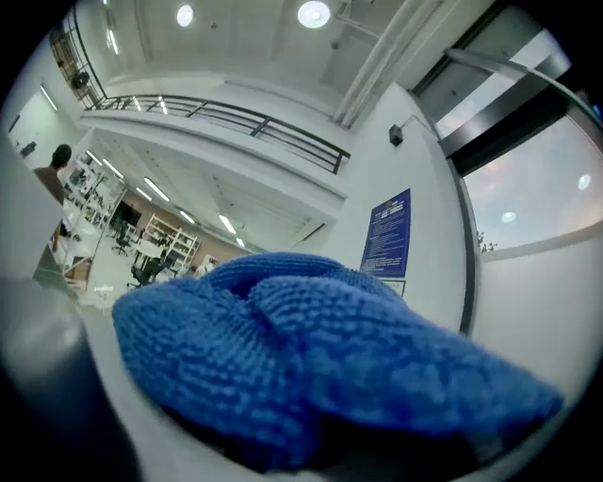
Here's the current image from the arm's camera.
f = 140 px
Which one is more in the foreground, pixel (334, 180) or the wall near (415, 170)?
The wall near (415, 170)
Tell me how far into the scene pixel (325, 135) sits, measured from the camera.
7.4 ft
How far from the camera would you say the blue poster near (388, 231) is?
2.2 ft
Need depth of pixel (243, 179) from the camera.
4.6 ft
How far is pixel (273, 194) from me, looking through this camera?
4.8 ft
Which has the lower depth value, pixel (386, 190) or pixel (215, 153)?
Pixel (386, 190)
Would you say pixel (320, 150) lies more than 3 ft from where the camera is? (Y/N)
Y
